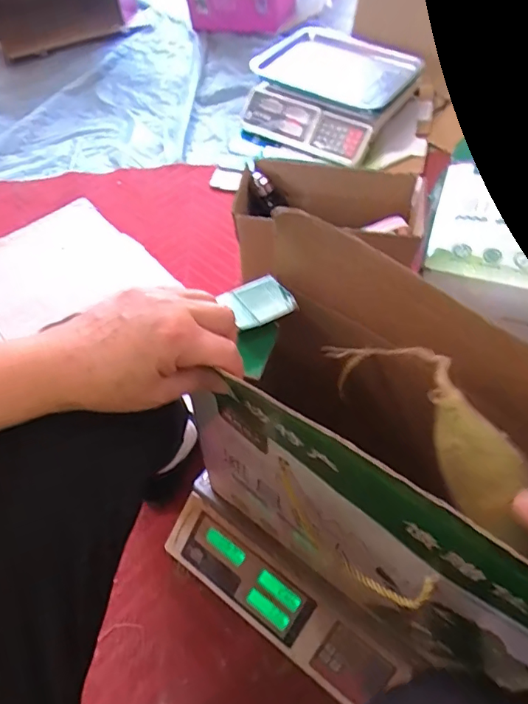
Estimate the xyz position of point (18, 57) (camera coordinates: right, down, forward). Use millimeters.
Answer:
(-787, -941, 1583)

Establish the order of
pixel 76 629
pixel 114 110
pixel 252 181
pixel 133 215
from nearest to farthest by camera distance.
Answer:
1. pixel 76 629
2. pixel 252 181
3. pixel 133 215
4. pixel 114 110

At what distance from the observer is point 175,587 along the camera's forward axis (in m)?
0.66

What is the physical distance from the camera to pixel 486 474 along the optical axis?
304mm

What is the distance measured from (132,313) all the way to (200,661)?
51.8 centimetres

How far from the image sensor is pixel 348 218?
841mm

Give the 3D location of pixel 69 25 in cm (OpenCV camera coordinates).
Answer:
(-58.2, -97.7, 148.0)

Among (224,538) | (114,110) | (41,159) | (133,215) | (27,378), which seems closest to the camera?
(27,378)

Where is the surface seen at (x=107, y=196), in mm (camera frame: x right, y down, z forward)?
(-355, -352, 1120)

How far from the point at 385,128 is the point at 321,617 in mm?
1053

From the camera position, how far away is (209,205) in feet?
3.39

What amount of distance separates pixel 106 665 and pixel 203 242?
0.71 metres

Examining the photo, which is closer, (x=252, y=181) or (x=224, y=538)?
(x=224, y=538)

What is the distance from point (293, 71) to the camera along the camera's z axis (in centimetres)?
133.4

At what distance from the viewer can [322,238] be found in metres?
0.38

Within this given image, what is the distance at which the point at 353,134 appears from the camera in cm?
113.4

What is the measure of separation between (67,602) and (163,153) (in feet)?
3.60

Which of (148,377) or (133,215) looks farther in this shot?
(133,215)

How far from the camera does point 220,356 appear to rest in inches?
11.96

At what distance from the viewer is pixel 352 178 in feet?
2.65

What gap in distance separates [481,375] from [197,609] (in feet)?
1.60

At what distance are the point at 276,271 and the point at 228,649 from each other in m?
0.48

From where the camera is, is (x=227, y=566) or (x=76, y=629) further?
(x=227, y=566)
